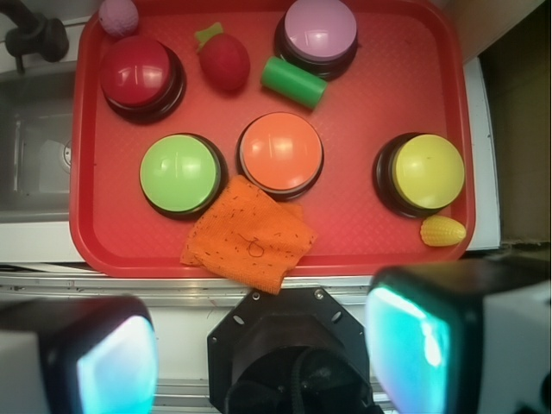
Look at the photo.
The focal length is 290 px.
viewer distance to the red tray @ x=362, y=87: 0.301 meters
red button pixel: x=135, y=72
estimated depth of the surface at x=18, y=103: 0.292 meters
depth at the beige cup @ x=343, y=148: Beige cup not found
estimated 3D distance, the surface at x=239, y=162 to the surface at x=379, y=117: 0.159 meters
camera-to-small fuzzy red plush fruit distance: 0.264 meters
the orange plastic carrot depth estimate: Orange plastic carrot not visible
